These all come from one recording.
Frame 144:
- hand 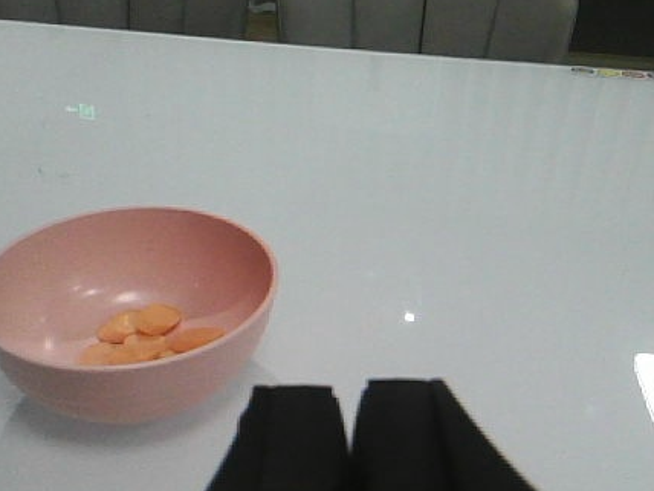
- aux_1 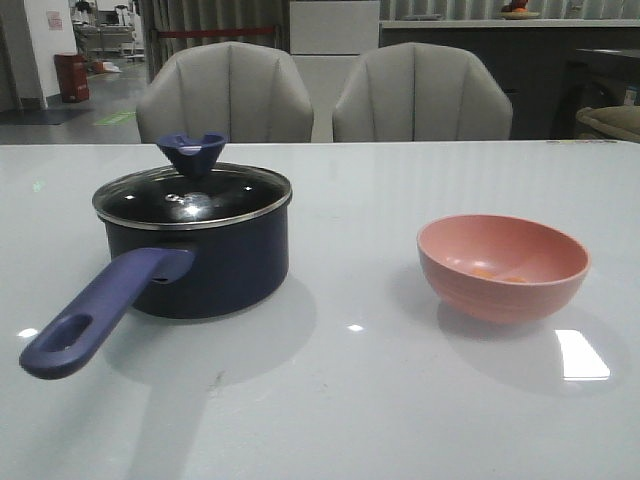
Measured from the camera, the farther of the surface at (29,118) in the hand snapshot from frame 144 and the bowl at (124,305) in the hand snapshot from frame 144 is the surface at (29,118) in the hand snapshot from frame 144.
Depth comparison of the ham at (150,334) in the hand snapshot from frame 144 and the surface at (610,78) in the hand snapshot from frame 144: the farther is the surface at (610,78) in the hand snapshot from frame 144.
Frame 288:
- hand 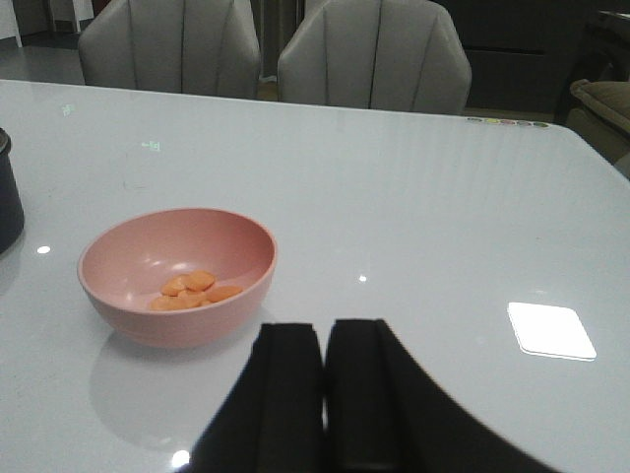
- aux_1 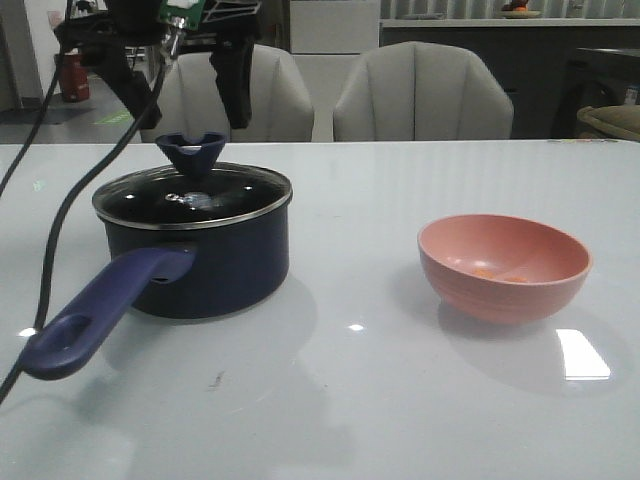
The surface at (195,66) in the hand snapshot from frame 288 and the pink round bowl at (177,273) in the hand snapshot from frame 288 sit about 110.2cm from each other.
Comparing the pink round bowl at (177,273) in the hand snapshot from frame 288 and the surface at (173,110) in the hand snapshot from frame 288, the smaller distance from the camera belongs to the pink round bowl at (177,273) in the hand snapshot from frame 288.
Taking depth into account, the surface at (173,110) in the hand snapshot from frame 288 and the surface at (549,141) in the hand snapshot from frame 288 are 61.3cm apart.
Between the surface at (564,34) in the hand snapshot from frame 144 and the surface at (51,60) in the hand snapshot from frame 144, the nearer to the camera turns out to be the surface at (51,60) in the hand snapshot from frame 144.
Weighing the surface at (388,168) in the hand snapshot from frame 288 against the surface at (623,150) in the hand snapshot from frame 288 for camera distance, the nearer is the surface at (388,168) in the hand snapshot from frame 288.
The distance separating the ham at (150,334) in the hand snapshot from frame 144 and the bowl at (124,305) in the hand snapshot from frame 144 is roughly 2.5cm.
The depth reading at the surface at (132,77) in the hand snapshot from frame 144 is 76.5cm.
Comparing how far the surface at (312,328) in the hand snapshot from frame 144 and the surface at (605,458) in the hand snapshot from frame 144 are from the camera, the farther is the surface at (312,328) in the hand snapshot from frame 144.
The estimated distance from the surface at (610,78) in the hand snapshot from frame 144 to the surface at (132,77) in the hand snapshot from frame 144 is 51.3cm.
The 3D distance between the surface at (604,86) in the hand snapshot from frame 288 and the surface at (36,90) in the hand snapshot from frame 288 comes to 149.5cm.
